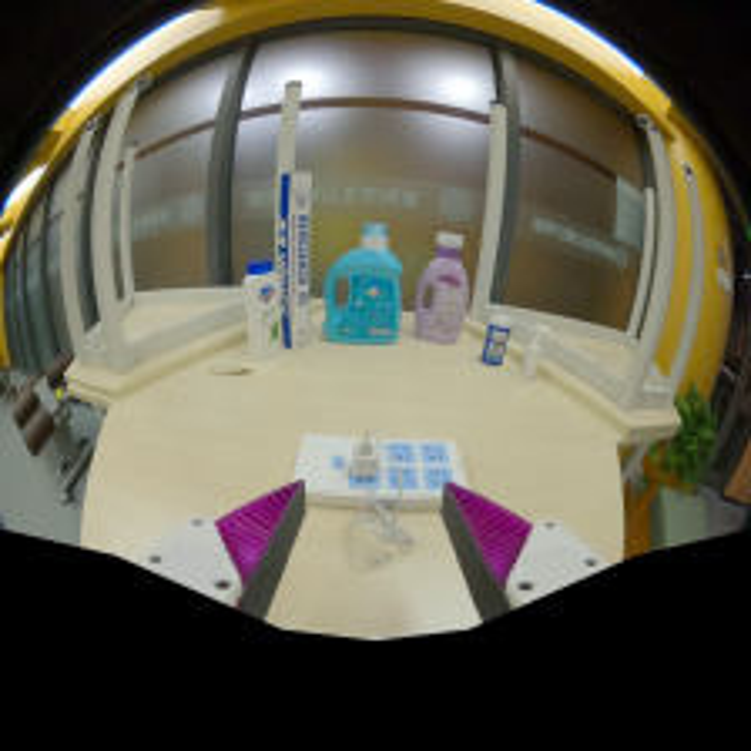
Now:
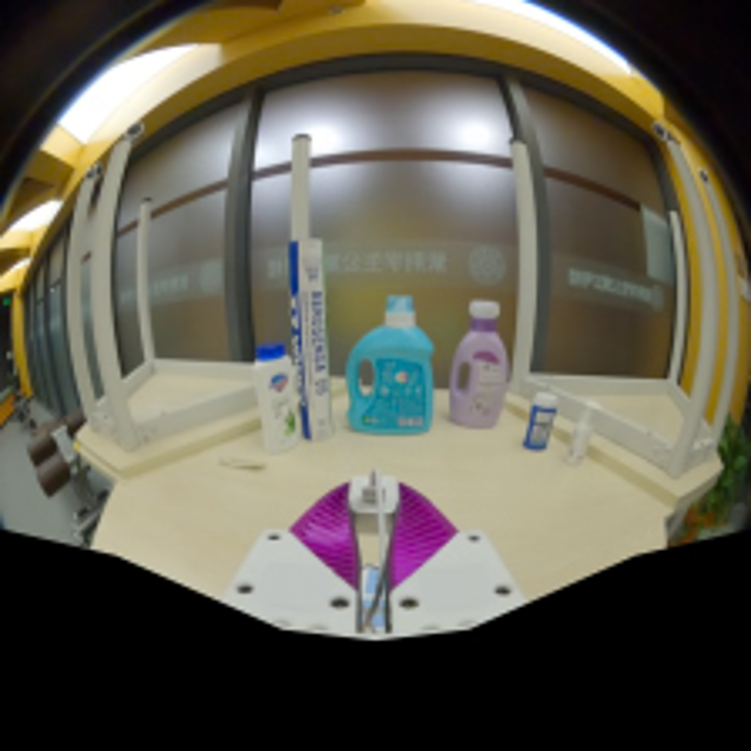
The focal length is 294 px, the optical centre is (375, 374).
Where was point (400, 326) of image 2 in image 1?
[375, 249]
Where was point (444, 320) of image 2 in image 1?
[412, 250]
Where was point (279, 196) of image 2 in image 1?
[264, 134]
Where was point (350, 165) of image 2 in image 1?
[334, 109]
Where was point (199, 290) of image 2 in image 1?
[179, 222]
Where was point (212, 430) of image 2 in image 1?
[200, 344]
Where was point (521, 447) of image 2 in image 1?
[478, 362]
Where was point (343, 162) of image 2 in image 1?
[328, 106]
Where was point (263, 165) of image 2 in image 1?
[250, 107]
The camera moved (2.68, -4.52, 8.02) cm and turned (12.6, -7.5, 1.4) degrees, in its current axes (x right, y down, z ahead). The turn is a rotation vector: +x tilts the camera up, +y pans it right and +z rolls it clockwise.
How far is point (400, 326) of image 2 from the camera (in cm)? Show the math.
Match in image 1: (375, 249)
Lens distortion: too large to triangulate
Estimated depth ≈ 56.3 cm
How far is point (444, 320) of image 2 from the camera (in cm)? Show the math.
Match in image 1: (412, 250)
Lens distortion: too large to triangulate
Estimated depth ≈ 90.1 cm
